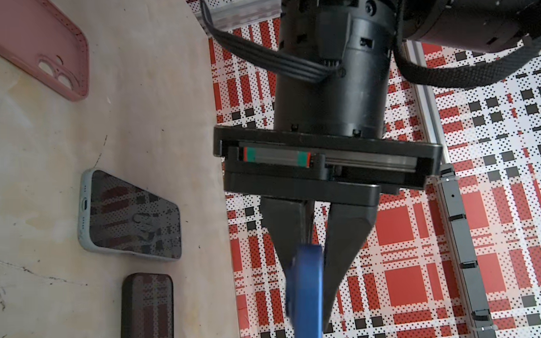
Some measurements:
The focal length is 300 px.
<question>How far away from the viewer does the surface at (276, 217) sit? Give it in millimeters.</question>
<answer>136</answer>
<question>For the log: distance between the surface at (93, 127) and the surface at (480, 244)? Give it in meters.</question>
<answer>0.642</answer>
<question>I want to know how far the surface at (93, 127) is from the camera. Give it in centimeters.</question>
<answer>32.7</answer>
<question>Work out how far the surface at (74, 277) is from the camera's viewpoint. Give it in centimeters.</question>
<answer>26.1</answer>
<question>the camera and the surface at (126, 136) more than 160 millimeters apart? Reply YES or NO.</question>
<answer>YES</answer>
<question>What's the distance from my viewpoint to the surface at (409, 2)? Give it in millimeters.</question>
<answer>151</answer>
